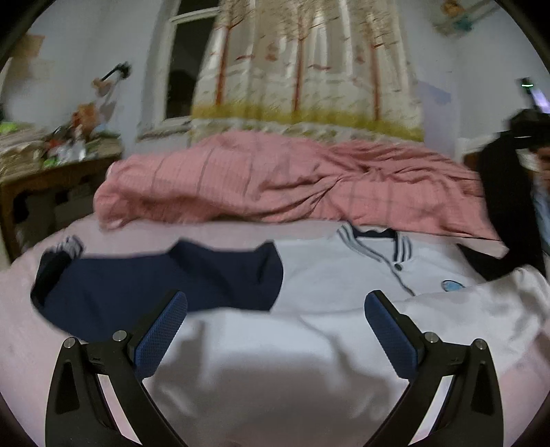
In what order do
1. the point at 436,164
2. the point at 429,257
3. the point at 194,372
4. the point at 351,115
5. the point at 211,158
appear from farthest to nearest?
the point at 351,115
the point at 436,164
the point at 211,158
the point at 429,257
the point at 194,372

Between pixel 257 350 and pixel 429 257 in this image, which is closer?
pixel 257 350

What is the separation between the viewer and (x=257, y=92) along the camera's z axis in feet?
3.059

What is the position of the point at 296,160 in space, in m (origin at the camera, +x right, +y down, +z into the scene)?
(0.067, -0.202, 0.590)

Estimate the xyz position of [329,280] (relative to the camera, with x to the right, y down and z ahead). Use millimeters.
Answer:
(82, 74, 298)

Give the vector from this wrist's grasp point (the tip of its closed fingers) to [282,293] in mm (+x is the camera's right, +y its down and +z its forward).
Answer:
(11, 49, 135)

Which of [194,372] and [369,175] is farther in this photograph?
[369,175]

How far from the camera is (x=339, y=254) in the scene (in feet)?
1.221

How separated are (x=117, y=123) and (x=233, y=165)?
126.6cm

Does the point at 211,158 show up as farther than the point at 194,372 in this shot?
Yes

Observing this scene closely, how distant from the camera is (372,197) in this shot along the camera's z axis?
1.748ft

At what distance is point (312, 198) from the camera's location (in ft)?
1.784

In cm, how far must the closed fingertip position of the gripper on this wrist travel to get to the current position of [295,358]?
7.6

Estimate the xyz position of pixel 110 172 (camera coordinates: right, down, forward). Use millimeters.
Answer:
(-493, -172, 479)

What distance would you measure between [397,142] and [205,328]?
4.154 feet

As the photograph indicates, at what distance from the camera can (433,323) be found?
164mm

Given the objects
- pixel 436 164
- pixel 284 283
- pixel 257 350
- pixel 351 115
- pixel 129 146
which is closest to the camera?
pixel 257 350

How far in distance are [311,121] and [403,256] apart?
880 millimetres

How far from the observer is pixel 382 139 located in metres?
1.022

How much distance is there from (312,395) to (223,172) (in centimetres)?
45.8

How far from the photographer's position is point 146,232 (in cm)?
43.2

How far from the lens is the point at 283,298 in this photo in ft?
0.835

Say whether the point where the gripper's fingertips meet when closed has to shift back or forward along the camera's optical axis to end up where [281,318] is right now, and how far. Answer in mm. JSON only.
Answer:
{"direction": "forward", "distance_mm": 50}

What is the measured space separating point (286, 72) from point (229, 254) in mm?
1124

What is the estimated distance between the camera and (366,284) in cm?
28.7

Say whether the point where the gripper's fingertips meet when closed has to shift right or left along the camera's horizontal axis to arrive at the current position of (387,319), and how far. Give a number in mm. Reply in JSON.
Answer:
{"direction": "right", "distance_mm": 51}

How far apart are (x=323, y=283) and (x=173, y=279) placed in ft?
0.698
